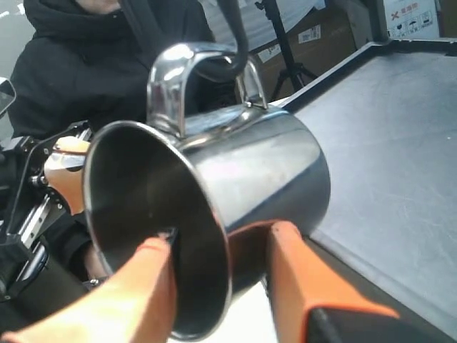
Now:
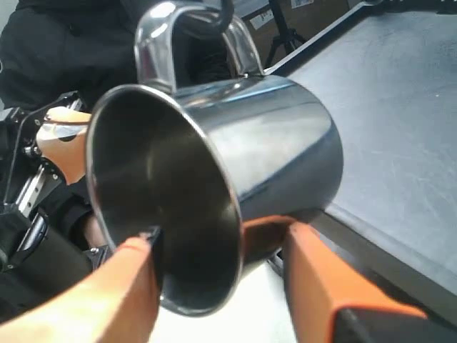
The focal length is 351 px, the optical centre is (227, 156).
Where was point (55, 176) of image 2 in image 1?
[59, 206]
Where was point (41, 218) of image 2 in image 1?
[42, 247]
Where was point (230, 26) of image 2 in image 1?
[243, 68]
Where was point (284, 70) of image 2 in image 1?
[292, 107]
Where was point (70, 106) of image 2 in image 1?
[79, 136]
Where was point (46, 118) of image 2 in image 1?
[55, 147]
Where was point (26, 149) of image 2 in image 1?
[33, 178]
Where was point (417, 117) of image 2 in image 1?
[428, 160]
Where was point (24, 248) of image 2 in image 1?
[23, 278]
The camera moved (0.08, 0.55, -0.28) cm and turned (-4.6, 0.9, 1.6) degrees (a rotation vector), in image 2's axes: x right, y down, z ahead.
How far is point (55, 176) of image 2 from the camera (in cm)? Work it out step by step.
Match in image 1: (59, 206)
Lens distortion: small
With the camera's turn undone = (59, 206) rotated by (4.6, -0.9, -1.6) degrees = (55, 183)
Parallax in y = 183 - 176 = 7 px, too small to triangulate
Depth by eye: about 31.3 cm
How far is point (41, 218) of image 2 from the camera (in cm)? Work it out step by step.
Match in image 1: (42, 247)
Lens distortion: small
With the camera's turn undone = (42, 247) rotated by (4.6, -0.9, -1.6) degrees = (41, 223)
Parallax in y = 223 - 218 = 5 px, too small to triangulate
Depth by eye: about 40.2 cm
